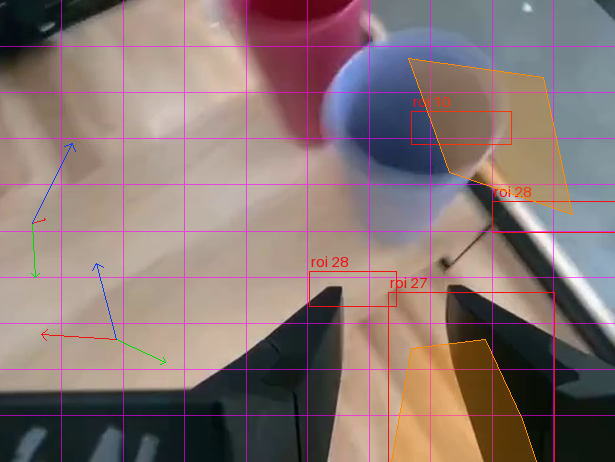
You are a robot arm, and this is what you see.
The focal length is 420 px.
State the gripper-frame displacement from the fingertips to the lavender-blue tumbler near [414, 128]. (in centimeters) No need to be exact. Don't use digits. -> two centimetres right / three centimetres up / fourteen centimetres forward
